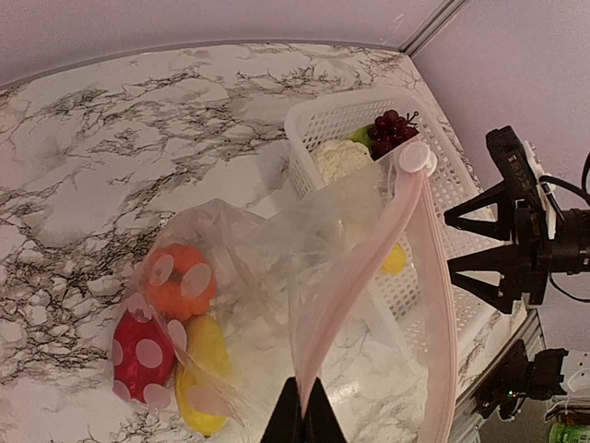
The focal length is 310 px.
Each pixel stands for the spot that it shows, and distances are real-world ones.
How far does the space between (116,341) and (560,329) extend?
2.819 ft

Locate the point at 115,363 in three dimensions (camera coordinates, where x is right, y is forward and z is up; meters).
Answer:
(-0.180, 0.246, -0.132)

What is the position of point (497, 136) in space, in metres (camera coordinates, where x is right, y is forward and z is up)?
(0.149, 0.197, 0.069)

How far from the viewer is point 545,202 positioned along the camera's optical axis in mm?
198

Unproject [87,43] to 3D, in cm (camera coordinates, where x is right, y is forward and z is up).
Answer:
(-32.3, 33.8, 27.7)

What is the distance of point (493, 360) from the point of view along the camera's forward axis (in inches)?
19.27

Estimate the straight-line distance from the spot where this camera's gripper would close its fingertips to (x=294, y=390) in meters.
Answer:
0.015

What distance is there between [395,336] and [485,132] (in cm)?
55.1

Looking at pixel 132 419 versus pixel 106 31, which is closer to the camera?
pixel 132 419

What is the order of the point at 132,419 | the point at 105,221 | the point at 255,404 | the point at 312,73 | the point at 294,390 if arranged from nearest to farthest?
the point at 294,390 → the point at 255,404 → the point at 132,419 → the point at 105,221 → the point at 312,73

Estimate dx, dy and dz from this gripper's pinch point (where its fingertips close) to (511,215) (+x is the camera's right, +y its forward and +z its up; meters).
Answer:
(0.213, 0.174, 0.065)

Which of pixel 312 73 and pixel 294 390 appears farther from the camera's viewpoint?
pixel 312 73

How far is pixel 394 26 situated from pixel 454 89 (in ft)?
0.675

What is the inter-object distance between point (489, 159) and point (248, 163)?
1.787ft

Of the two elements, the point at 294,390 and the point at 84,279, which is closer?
the point at 294,390

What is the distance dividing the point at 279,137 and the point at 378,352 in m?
0.334

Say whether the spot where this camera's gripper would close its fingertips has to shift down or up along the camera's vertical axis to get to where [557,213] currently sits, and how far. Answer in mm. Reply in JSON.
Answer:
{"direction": "up", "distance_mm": 65}

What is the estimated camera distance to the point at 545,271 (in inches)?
7.75

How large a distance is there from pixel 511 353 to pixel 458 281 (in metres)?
0.439

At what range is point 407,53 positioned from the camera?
0.680 m

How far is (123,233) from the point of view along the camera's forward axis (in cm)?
31.9

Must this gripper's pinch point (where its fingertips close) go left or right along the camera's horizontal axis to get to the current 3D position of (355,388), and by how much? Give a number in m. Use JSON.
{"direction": "right", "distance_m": 0.071}

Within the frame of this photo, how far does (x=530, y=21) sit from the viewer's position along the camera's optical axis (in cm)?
42.1

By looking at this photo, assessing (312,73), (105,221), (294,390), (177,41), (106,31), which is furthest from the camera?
(312,73)

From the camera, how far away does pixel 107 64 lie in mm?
365

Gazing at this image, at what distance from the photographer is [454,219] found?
0.307 metres

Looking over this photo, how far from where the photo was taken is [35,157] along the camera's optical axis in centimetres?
29.2
